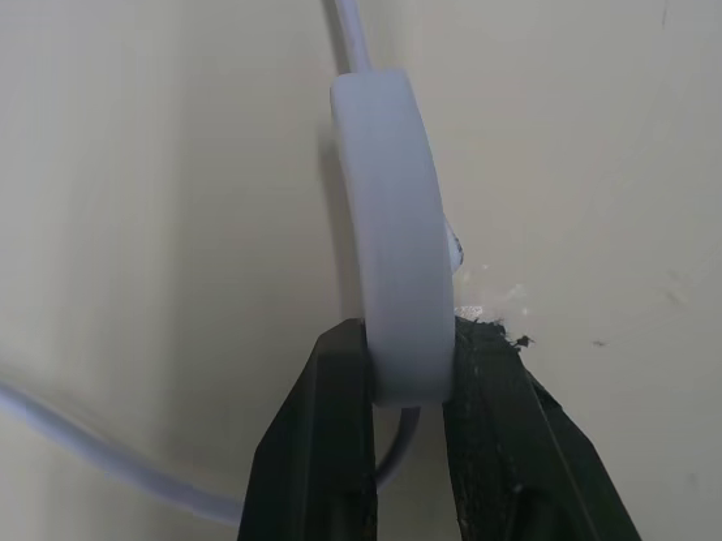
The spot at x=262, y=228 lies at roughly 4.4 inches from the camera.
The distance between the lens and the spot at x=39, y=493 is 4.1 inches.
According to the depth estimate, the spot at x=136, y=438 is 4.1 inches from the camera.
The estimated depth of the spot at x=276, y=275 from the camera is 4.3 inches.
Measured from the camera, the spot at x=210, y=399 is 4.2 inches away.
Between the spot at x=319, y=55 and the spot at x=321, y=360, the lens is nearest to the spot at x=321, y=360.
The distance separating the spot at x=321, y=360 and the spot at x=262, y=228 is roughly 1.8 inches.
